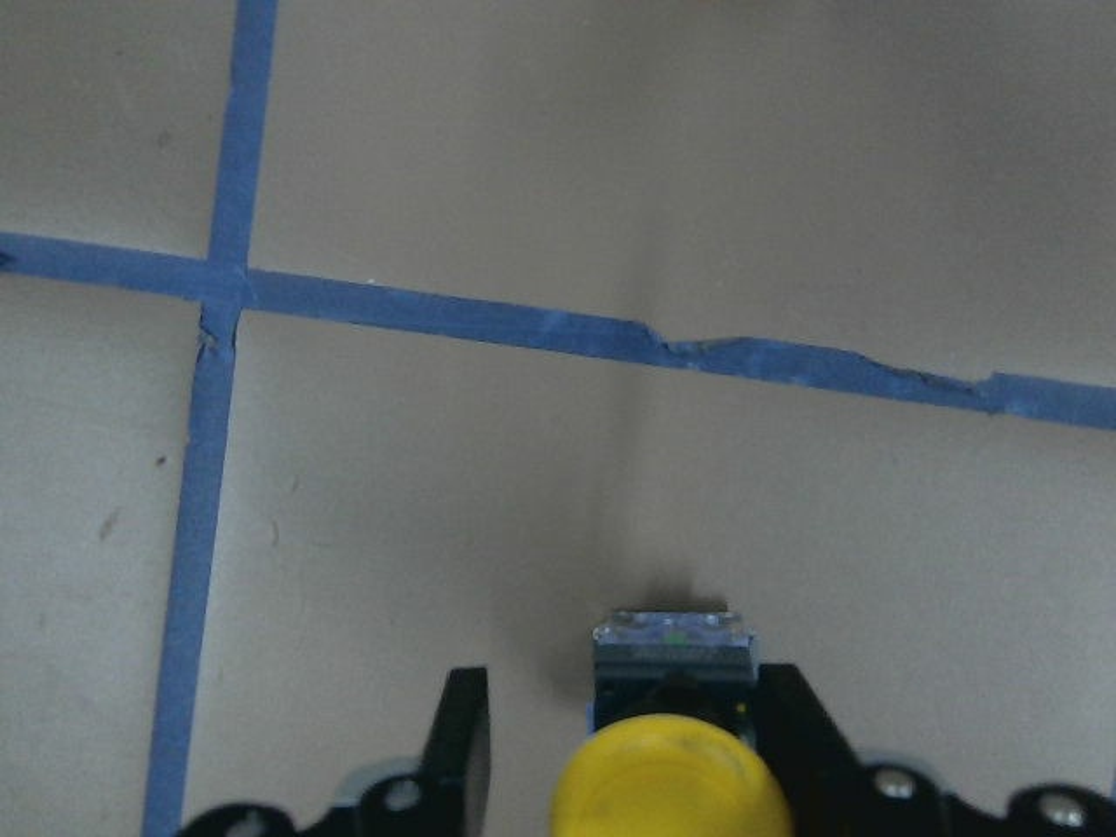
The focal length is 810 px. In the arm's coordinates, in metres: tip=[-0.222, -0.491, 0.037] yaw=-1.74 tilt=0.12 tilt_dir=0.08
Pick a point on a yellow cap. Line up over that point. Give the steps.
Yellow cap: at (653, 775)
Going straight down, the gripper lands at: (621, 710)
Error right in the picture ≈ 0.004 m
Error up in the picture ≈ 0.001 m
Picture right, in the arm's axes = (cos(yaw), sin(yaw)) = (cos(-1.74), sin(-1.74)) = (-0.168, -0.986)
Picture up, in the arm's axes = (-sin(yaw), cos(yaw)) = (0.986, -0.168)
Move = error right · picture right + error up · picture up = 0.004 · (-0.168, -0.986) + 0.001 · (0.986, -0.168) = (0.000, -0.004) m
New position = tip + move = (-0.222, -0.491) + (0.000, -0.004) = (-0.222, -0.495) m
Length of the move = √(0.000² + (-0.004)²) = 0.004 m
Lined up before moving (within 0.02 m)? 0.004 < 0.02, so yes
